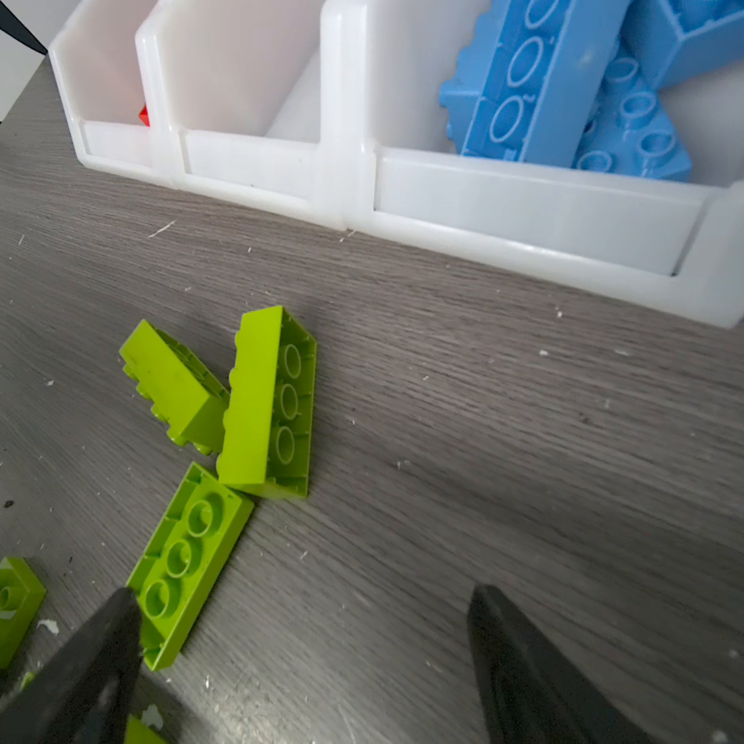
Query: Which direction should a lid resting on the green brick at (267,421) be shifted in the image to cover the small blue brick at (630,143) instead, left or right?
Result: Right
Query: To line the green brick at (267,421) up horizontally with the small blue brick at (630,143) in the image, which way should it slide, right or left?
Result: Right
